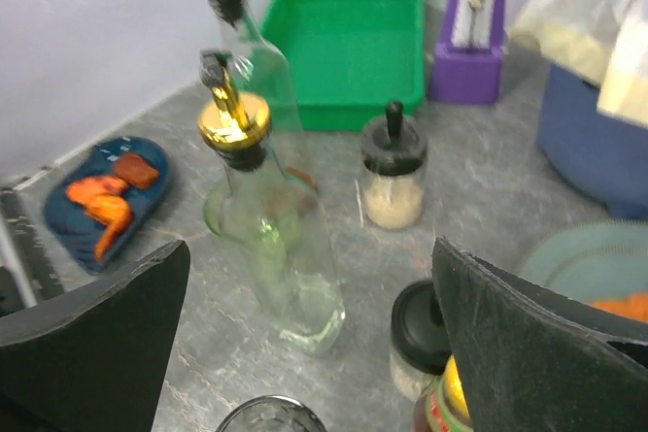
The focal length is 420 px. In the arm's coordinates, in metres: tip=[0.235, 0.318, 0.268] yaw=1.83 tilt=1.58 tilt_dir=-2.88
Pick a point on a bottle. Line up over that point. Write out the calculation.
Bottle: pixel (270, 228)
Where the gripper would land: (353, 418)
Gap right in the image ≈ -0.033 m
Gap up in the image ≈ 0.064 m
Image right, in the arm's axes = (cos(yaw), sin(yaw)) = (cos(1.83), sin(1.83)) = (-0.256, 0.967)
Image up, in the arm's axes = (-sin(yaw), cos(yaw)) = (-0.967, -0.256)
Move = gap right × image right + gap up × image up = -0.033 × (-0.256, 0.967) + 0.064 × (-0.967, -0.256) = (-0.053, -0.048) m
New position = tip + move = (0.235, 0.318) + (-0.053, -0.048) = (0.182, 0.270) m
Distance to move = √((-0.053)² + (-0.048)²) = 0.072 m
Lined up to begin with (within 0.02 m)? 0.072 ≥ 0.02, so no
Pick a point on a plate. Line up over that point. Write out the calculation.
Plate: pixel (76, 229)
Where the gripper would land: (353, 418)
Gap right in the image ≈ -0.315 m
Gap up in the image ≈ 0.210 m
Image right, in the arm's axes = (cos(yaw), sin(yaw)) = (cos(1.83), sin(1.83)) = (-0.256, 0.967)
Image up, in the arm's axes = (-sin(yaw), cos(yaw)) = (-0.967, -0.256)
Move = gap right × image right + gap up × image up = -0.315 × (-0.256, 0.967) + 0.210 × (-0.967, -0.256) = (-0.122, -0.358) m
New position = tip + move = (0.235, 0.318) + (-0.122, -0.358) = (0.113, -0.040) m
Distance to move = √((-0.122)² + (-0.358)²) = 0.378 m
Lined up to begin with (within 0.02 m)? 0.378 ≥ 0.02, so no
